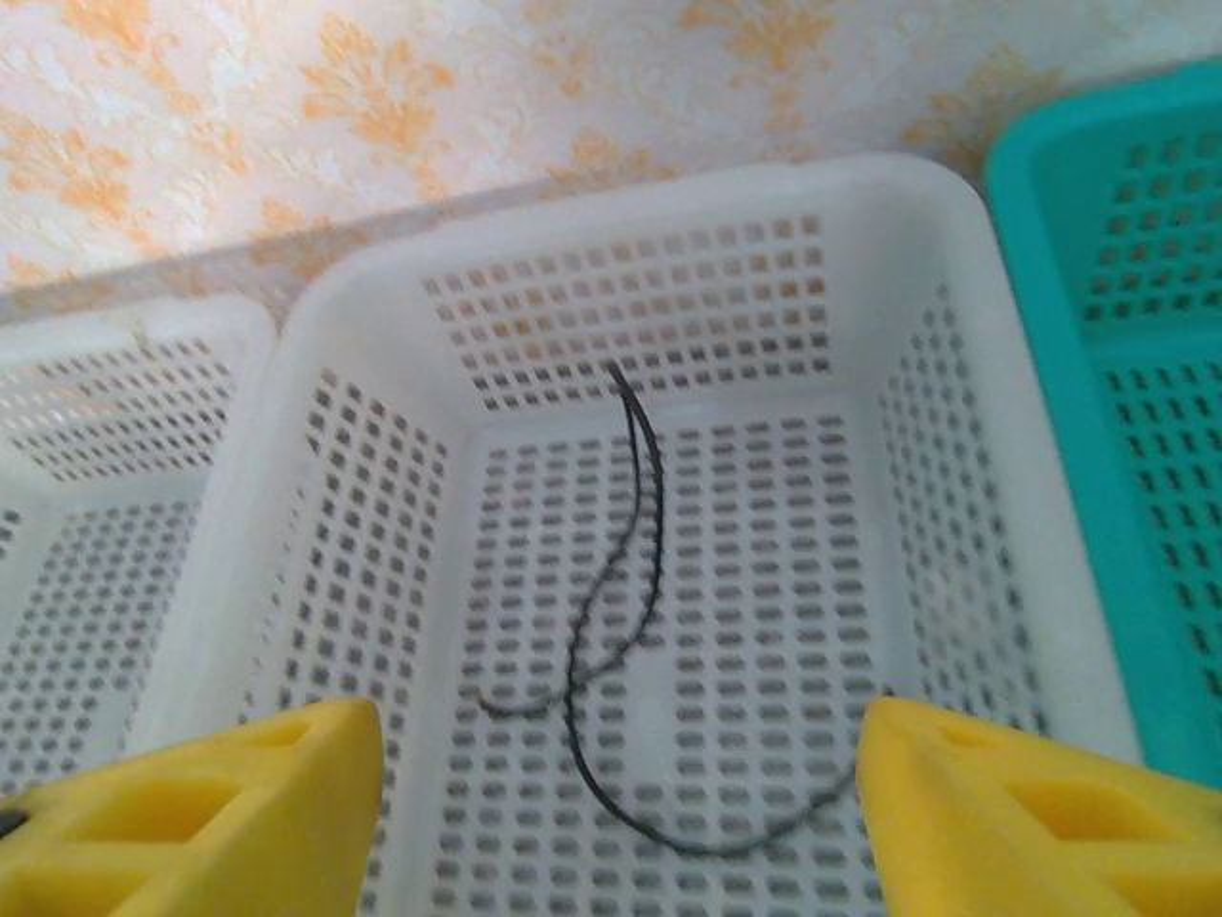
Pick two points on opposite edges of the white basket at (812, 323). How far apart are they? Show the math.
Actual size ~ 27.7 cm
Edges: (158, 658), (1066, 495)
Size in the image = sqrt((1066 - 158)**2 + (658 - 495)**2) = 923 px
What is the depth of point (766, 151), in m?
0.28
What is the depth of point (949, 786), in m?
0.07
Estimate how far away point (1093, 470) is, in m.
0.19
